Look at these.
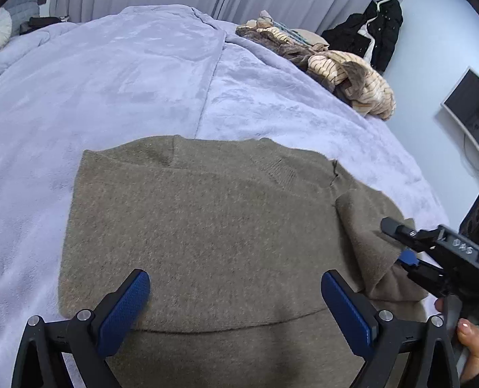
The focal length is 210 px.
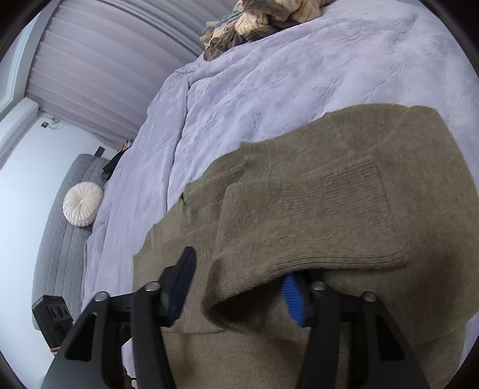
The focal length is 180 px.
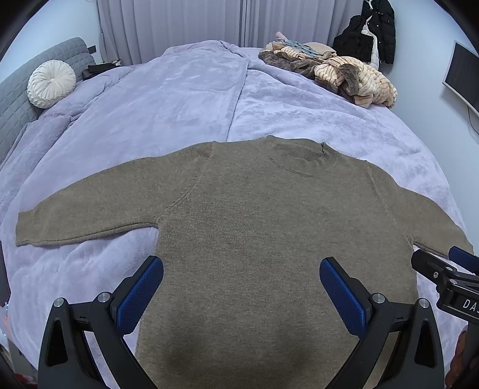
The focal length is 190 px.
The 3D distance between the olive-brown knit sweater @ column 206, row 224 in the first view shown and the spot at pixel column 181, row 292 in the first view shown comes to 6 centimeters.
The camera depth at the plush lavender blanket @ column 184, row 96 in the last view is 46 centimeters.
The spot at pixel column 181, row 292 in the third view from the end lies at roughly 12 centimeters from the camera.
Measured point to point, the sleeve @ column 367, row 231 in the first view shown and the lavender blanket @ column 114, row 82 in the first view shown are 39 centimeters apart.
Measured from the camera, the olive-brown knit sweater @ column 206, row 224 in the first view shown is 16 centimeters away.
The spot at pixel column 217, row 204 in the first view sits 17 centimeters from the camera.
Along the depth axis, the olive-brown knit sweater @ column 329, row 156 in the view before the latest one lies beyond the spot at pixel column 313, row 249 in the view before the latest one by 4 centimeters.
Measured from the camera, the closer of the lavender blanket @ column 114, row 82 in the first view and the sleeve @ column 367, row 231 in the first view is the sleeve.
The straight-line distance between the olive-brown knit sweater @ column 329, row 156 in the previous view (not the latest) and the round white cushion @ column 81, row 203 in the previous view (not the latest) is 148 centimeters.
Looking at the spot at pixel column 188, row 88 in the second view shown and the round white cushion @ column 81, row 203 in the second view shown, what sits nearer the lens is the spot at pixel column 188, row 88 in the second view shown.
